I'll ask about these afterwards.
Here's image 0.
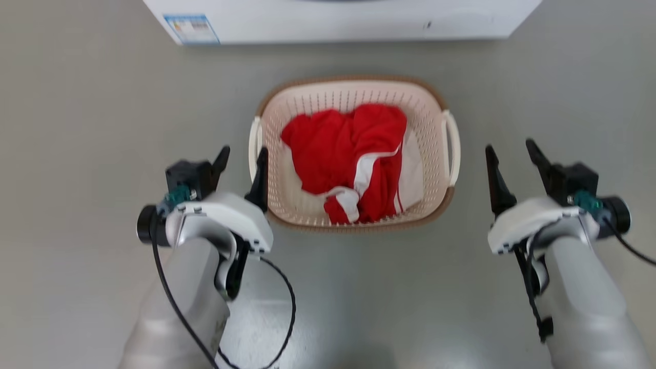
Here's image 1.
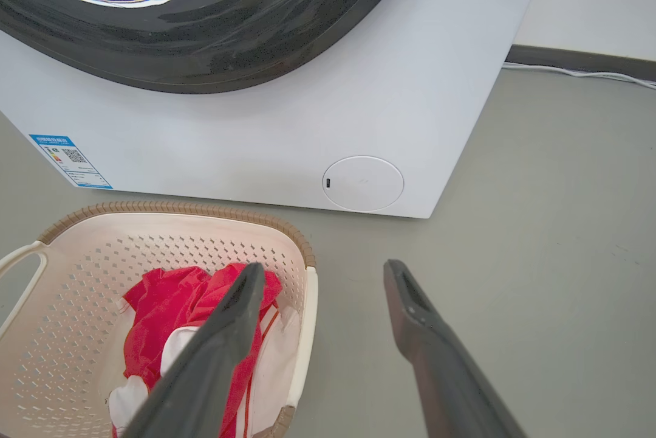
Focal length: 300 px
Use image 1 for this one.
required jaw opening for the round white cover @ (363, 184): 10.7cm.
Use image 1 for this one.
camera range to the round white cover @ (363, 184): 39.6cm.
